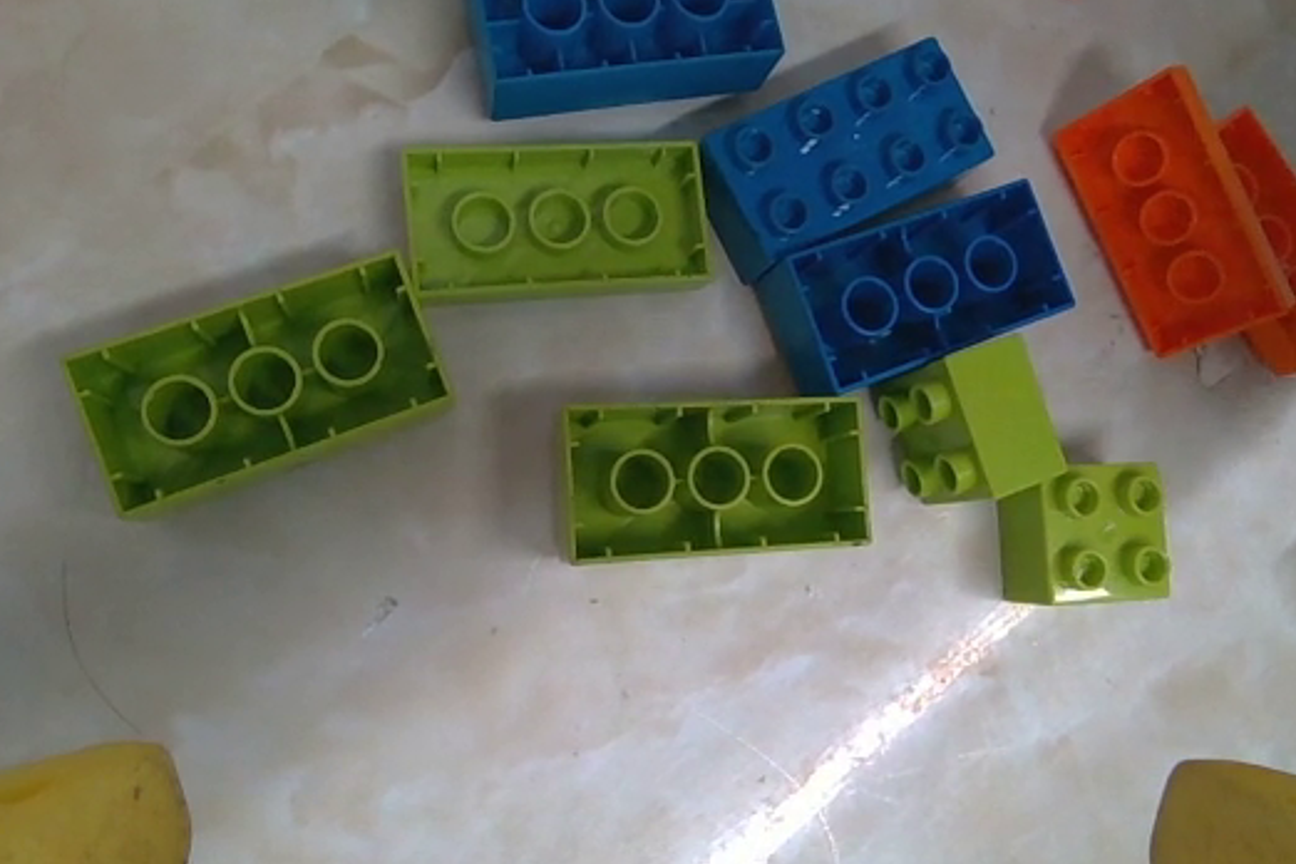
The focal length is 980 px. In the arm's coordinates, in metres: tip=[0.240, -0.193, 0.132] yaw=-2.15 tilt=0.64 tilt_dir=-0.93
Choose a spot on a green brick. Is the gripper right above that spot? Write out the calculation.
Green brick: pixel (197, 405)
Spot straight below the gripper: (533, 683)
Error right in the image ≈ -0.067 m
Error up in the image ≈ 0.054 m
Image right, in the arm's axes = (cos(yaw), sin(yaw)) = (cos(-2.15), sin(-2.15)) = (-0.547, -0.837)
Image up, in the arm's axes = (-sin(yaw), cos(yaw)) = (0.837, -0.547)
Move = error right × image right + error up × image up = -0.067 × (-0.547, -0.837) + 0.054 × (0.837, -0.547) = (0.082, 0.027) m
Target = tip + move = (0.240, -0.193) + (0.082, 0.027) = (0.322, -0.166) m
Length of the move = √(0.082² + 0.027²) = 0.086 m
Lined up (within 0.02 m)? 0.086 ≥ 0.02, so no
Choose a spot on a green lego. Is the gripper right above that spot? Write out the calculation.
Green lego: pixel (512, 224)
Spot straight below the gripper: (533, 683)
Error right in the image ≈ -0.007 m
Error up in the image ≈ 0.095 m
Image right, in the arm's axes = (cos(yaw), sin(yaw)) = (cos(-2.15), sin(-2.15)) = (-0.547, -0.837)
Image up, in the arm's axes = (-sin(yaw), cos(yaw)) = (0.837, -0.547)
Move = error right × image right + error up × image up = -0.007 × (-0.547, -0.837) + 0.095 × (0.837, -0.547) = (0.083, -0.046) m
Target = tip + move = (0.240, -0.193) + (0.083, -0.046) = (0.323, -0.239) m
Length of the move = √(0.083² + (-0.046)²) = 0.095 m
Lined up (within 0.02 m)? 0.095 ≥ 0.02, so no
